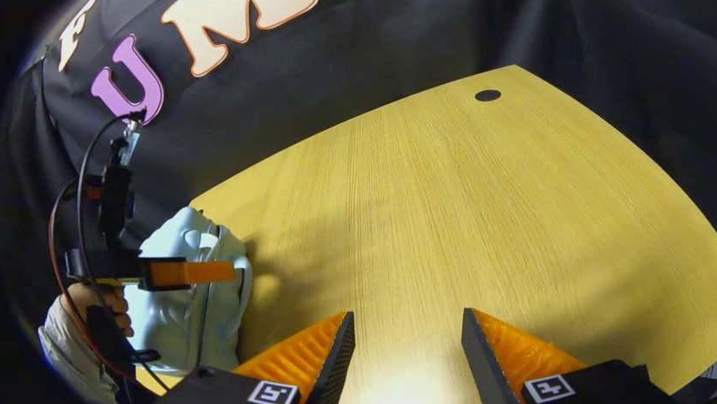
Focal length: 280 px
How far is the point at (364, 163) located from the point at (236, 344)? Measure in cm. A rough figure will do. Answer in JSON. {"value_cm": 44}
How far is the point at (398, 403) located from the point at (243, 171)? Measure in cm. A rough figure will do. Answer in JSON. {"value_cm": 81}
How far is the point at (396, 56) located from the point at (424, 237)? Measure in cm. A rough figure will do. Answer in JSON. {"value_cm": 54}
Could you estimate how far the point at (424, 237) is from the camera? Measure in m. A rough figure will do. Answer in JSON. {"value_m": 0.35}
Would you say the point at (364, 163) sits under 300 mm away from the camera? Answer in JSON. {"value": false}
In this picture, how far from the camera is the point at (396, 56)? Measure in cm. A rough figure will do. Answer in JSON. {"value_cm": 61}
